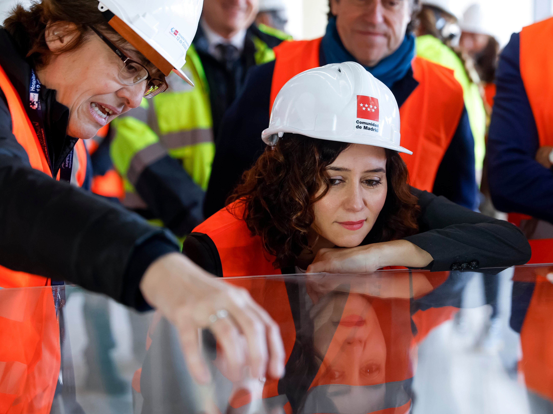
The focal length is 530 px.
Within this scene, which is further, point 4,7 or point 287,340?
point 4,7

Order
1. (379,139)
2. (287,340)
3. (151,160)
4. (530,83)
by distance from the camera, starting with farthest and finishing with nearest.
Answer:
1. (151,160)
2. (530,83)
3. (379,139)
4. (287,340)

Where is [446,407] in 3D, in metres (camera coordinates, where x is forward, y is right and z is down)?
(0.67, 0.21, 0.25)

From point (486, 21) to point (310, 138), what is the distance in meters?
3.45

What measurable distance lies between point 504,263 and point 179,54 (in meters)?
1.11

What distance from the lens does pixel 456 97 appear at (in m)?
2.31

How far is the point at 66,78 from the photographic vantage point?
4.27 feet

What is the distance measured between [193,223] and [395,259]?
5.58 ft

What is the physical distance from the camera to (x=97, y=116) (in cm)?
141

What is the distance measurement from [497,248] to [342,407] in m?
1.08

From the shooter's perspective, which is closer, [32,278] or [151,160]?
[32,278]

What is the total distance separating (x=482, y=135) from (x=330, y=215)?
7.16 feet

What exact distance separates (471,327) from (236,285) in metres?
0.50

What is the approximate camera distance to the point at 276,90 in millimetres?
2256

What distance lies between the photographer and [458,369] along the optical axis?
0.75 m

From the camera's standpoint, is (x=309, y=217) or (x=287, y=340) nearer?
(x=287, y=340)

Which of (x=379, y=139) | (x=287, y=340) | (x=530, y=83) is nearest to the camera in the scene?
(x=287, y=340)

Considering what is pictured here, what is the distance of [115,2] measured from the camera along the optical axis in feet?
3.97

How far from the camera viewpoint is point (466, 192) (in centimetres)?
236

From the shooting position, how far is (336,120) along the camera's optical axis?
1551mm

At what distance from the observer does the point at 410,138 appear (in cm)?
225

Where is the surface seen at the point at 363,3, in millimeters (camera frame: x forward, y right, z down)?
(2262, 371, -869)

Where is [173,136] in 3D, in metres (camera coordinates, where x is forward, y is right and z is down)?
(3.01, -0.58, -0.40)
